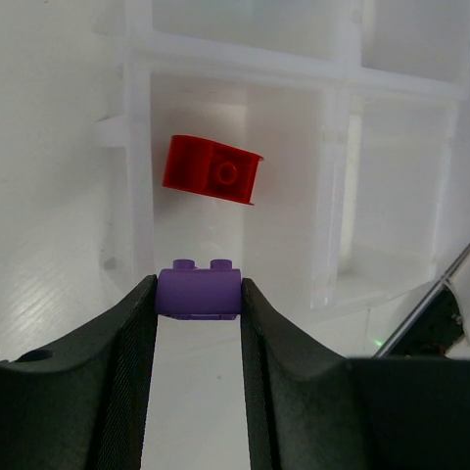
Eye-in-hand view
In a depth map from this camera where larger values mean farther, would the purple brick at (198, 286) have a larger value than the red brick at (211, 169)?

no

After exchanging the two side halves of this picture, would the left half contain the part of the tray at (136, 176)?

no

Suppose a radar at the camera lens pinged once. Would the echo off the red brick at (211, 169) arrive before the echo off the purple brick at (198, 286)?

no

